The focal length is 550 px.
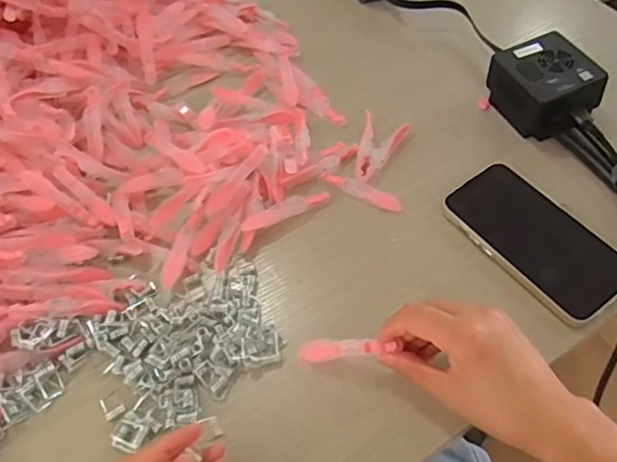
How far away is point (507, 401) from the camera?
30.7 centimetres

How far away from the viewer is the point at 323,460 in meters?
0.356

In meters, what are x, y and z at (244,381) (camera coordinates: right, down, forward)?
(-0.044, 0.106, 0.392)

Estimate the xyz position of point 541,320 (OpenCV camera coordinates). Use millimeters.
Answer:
(169, 65, 387)

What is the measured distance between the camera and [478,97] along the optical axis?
20.64 inches

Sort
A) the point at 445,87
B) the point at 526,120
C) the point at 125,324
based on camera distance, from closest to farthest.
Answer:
the point at 125,324, the point at 526,120, the point at 445,87

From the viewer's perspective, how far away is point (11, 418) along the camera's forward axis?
0.397 metres

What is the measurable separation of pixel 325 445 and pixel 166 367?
12.4cm

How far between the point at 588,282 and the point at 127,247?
14.03 inches

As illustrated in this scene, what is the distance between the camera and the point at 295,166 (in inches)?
18.77

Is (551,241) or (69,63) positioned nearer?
(551,241)

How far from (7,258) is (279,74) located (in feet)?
0.965

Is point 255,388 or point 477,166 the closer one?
point 255,388

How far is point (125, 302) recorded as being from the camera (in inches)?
17.39

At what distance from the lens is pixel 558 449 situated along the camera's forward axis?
30.1 centimetres

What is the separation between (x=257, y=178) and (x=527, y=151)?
23.9 centimetres

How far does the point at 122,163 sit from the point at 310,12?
0.993ft

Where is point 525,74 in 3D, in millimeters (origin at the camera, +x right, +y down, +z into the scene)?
(187, -135, 463)

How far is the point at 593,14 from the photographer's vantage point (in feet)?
1.924

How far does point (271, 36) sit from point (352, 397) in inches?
15.67

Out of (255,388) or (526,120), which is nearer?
(255,388)

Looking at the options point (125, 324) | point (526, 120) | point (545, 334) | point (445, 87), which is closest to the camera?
point (545, 334)

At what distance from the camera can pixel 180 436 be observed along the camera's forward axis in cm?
31.7
